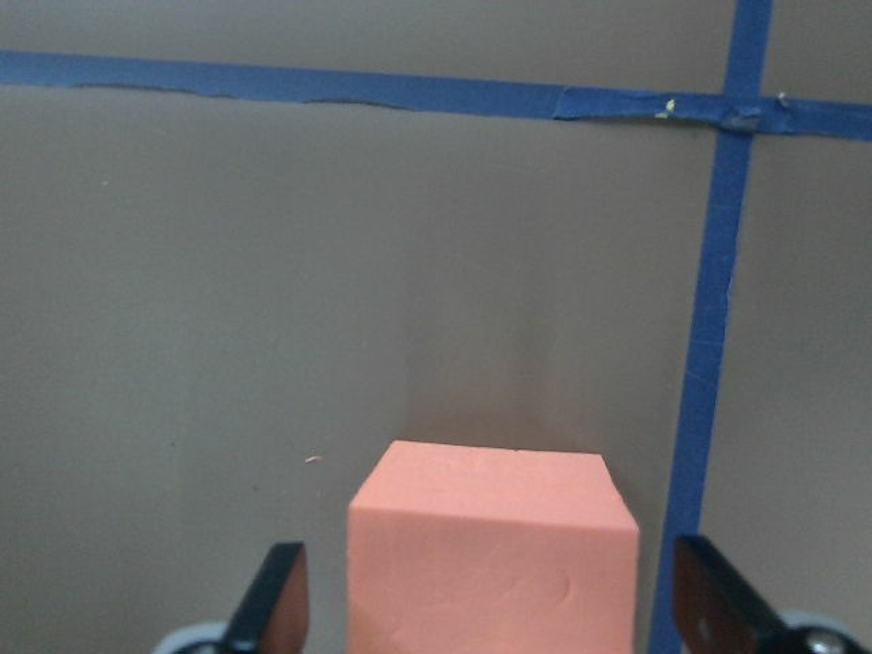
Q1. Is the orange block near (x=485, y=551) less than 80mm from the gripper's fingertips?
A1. yes

